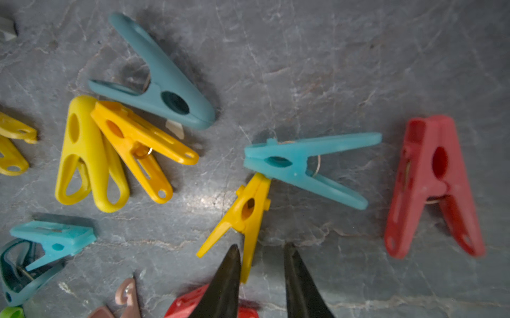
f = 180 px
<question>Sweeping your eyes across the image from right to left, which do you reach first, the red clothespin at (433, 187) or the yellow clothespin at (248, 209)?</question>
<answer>the red clothespin</answer>
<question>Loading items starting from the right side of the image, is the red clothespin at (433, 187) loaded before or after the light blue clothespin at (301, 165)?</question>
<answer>before</answer>
